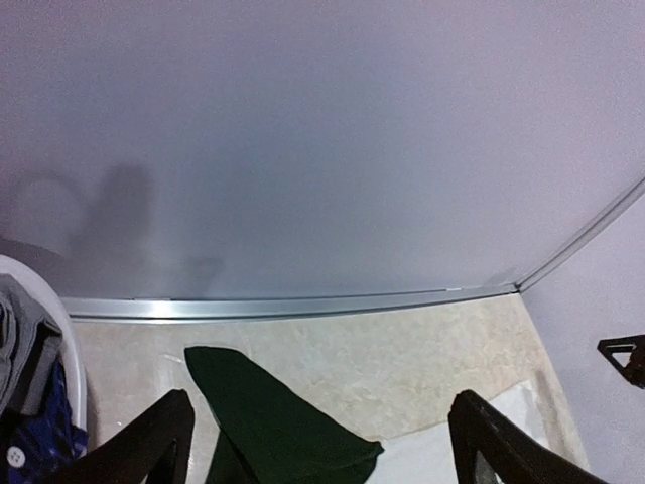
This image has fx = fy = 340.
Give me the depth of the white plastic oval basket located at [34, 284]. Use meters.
I'd estimate 0.171 meters.
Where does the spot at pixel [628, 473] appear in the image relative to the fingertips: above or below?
The spot at pixel [628, 473] appears below the fingertips in the image.
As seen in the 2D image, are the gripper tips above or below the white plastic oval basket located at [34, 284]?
The gripper tips appear below the white plastic oval basket located at [34, 284] in the 2D image.
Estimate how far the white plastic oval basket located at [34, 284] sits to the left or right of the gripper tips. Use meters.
Something like 0.190 meters to the left.
